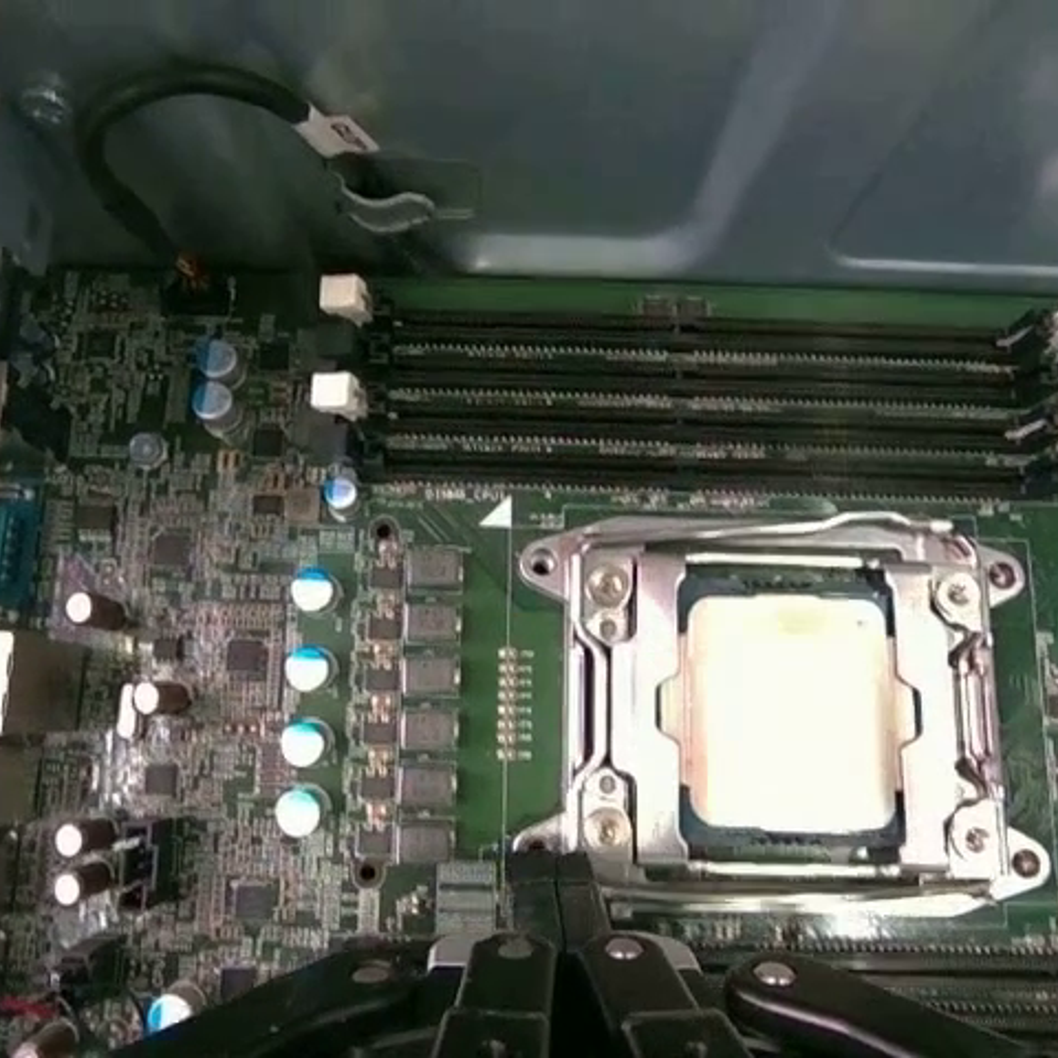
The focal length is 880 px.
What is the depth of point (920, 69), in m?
0.130
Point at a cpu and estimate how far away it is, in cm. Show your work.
Location: (785, 704)
Edge pixels: (781, 594), (781, 832)
Span in the image = 832 - 594 = 238 px
Real span: about 4.4 cm
Depth = focal length * real span / span in the image = 880 * 4.4 / 238 = 16.3 cm
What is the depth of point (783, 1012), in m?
0.097
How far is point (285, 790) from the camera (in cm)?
16.5
